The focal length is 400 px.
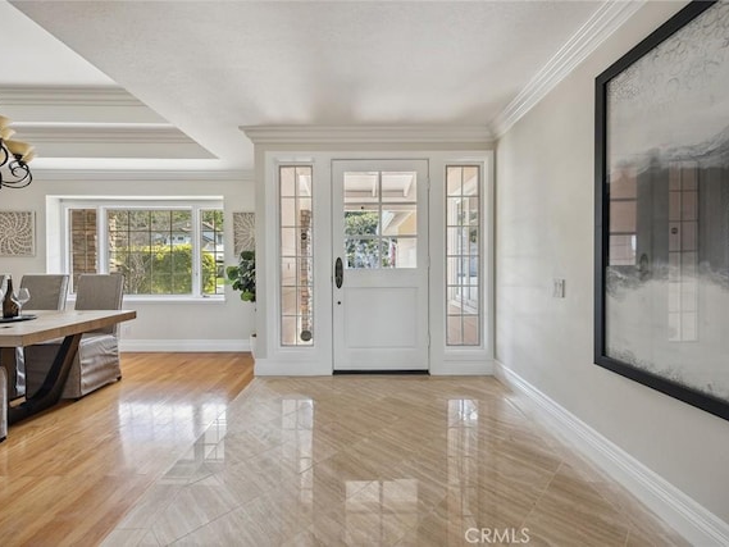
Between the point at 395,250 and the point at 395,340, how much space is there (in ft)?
2.95

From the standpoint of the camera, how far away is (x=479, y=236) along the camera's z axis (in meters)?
3.97

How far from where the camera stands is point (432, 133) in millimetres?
3837

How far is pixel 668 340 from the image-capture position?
5.40ft

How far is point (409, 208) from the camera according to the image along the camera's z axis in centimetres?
397

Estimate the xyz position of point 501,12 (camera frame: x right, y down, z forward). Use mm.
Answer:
(687, -1310, 2013)

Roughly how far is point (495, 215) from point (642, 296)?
2.17 metres

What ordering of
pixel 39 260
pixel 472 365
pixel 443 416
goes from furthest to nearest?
pixel 39 260 → pixel 472 365 → pixel 443 416

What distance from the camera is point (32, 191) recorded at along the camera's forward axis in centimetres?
505

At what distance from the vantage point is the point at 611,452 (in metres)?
2.07

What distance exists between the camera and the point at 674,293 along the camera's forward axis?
1.61 meters

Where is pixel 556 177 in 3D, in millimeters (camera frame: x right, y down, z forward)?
(1249, -625, 2613)

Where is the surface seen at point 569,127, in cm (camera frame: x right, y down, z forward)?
(125, -89, 245)

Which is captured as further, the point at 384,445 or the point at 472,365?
the point at 472,365

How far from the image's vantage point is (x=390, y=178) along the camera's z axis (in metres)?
3.97

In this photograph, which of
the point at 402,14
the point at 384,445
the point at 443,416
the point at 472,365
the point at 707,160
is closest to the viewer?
the point at 707,160

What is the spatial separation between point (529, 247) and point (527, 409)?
1214mm

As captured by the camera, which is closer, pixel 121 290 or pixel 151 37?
pixel 151 37

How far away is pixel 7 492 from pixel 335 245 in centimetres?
283

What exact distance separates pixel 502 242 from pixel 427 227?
726mm

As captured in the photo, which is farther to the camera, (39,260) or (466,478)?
(39,260)

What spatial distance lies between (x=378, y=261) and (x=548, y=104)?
197 centimetres

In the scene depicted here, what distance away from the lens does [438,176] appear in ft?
12.9
